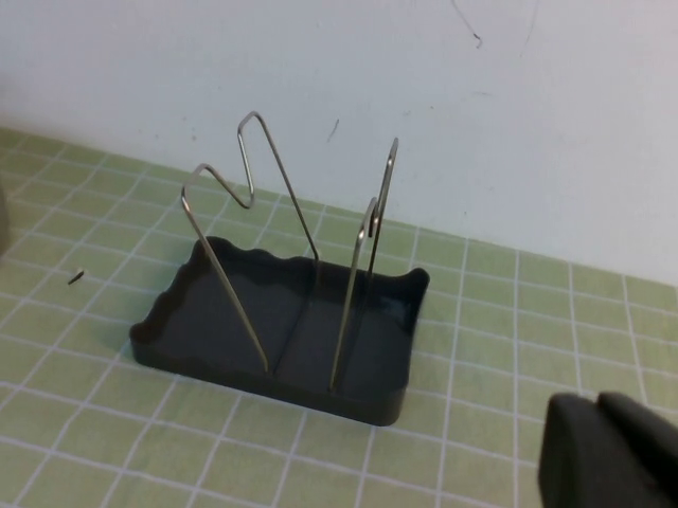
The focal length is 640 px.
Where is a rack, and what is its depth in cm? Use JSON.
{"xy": [286, 329], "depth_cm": 50.8}
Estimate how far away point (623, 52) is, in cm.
49.8
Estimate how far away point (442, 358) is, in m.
0.50
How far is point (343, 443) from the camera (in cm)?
42.9
